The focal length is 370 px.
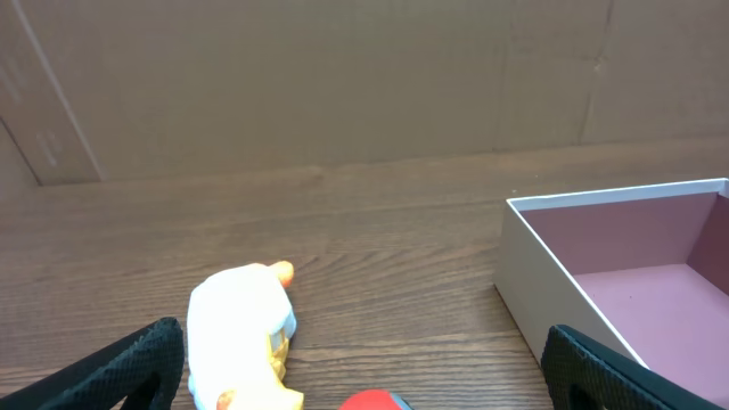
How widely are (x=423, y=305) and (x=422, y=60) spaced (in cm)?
36.9

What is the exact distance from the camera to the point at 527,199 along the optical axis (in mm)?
293

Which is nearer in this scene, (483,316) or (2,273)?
(483,316)

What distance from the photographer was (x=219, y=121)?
57.1cm

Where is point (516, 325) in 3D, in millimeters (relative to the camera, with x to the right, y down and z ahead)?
(123, 98, 303)

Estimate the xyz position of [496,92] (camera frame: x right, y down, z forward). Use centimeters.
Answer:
(20.0, -17.6, 57.0)

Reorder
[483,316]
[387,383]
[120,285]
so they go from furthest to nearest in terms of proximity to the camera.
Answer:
1. [120,285]
2. [483,316]
3. [387,383]

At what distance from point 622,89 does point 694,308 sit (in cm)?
40.5

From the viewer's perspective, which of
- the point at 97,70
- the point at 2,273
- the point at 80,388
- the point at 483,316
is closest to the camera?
the point at 80,388

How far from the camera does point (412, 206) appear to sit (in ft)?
1.59

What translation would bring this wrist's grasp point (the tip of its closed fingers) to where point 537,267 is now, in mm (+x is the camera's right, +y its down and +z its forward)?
(120, 9, 163)

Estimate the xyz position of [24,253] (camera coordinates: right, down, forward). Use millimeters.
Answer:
(-420, 58, 449)

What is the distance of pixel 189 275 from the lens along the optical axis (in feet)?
1.28

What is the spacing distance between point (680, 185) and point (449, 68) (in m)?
0.34

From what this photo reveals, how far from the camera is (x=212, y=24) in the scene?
1.647 feet

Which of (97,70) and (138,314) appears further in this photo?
(97,70)

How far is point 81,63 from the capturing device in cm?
51.7

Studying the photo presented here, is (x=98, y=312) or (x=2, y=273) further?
(x=2, y=273)

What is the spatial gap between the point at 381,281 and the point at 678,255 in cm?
28.0

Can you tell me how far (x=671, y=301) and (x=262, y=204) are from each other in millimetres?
462

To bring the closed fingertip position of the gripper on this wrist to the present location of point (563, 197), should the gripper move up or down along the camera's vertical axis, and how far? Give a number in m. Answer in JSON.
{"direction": "up", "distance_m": 0.041}

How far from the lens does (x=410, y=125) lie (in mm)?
591

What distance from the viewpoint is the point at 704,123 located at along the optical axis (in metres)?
0.61

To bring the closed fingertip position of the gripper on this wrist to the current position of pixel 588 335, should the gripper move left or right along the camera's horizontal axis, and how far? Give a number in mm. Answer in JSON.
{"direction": "right", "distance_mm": 124}

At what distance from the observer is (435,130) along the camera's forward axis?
1.956 ft

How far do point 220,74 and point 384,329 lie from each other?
0.43m

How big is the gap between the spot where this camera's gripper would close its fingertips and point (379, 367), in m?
0.20
